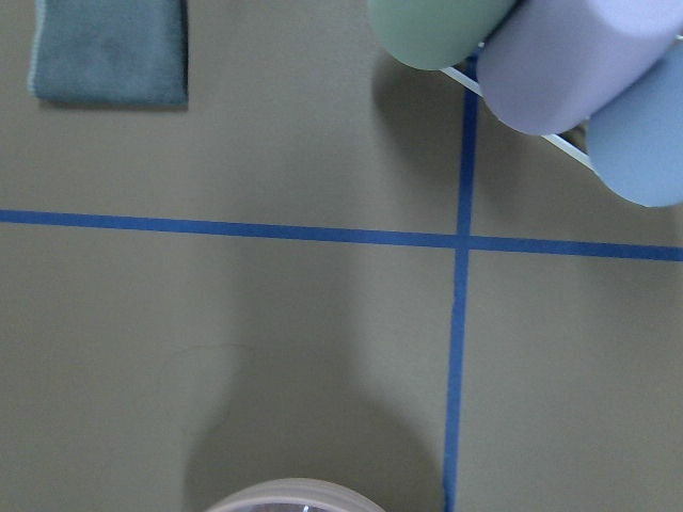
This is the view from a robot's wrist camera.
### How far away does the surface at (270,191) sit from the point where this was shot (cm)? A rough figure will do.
~38 centimetres.

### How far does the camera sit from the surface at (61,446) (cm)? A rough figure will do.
~40 centimetres.

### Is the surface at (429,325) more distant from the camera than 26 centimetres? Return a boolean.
True

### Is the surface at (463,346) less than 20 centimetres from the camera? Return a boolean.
False

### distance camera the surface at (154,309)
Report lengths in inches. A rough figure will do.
~15 inches.

